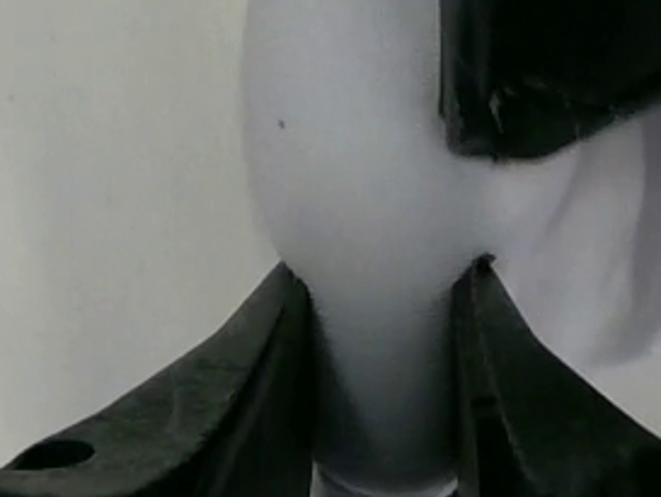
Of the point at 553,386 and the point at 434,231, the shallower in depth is the point at 553,386.
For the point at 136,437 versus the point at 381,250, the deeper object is the point at 381,250.
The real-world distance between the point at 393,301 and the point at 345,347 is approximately 0.9 centimetres.
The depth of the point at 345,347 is 13.0 centimetres.
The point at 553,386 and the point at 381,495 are 5.6 centimetres apart.
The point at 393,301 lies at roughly 12.8 centimetres from the camera.
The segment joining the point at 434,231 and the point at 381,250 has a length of 0.8 centimetres.
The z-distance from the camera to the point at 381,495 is 14.2 centimetres.
